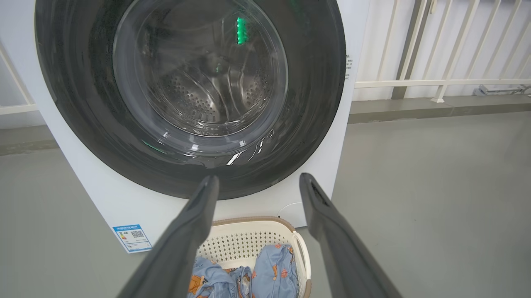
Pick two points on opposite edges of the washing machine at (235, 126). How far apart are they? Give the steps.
Physical size ~ 56.6 cm
Edges: (48, 126), (345, 126)
Size in pixels = 345 - 48 = 297 px
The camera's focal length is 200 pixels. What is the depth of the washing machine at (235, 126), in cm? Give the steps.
Distance from the camera = focal length * physical size / size in pixels = 200 * 56.6 / 297 = 38.1 cm
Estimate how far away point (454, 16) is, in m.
1.166
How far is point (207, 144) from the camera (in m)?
0.434
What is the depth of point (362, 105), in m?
1.426
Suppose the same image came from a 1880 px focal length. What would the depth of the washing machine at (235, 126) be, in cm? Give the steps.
Distance from the camera = focal length * physical size / size in pixels = 1880 * 56.6 / 297 = 358.3 cm
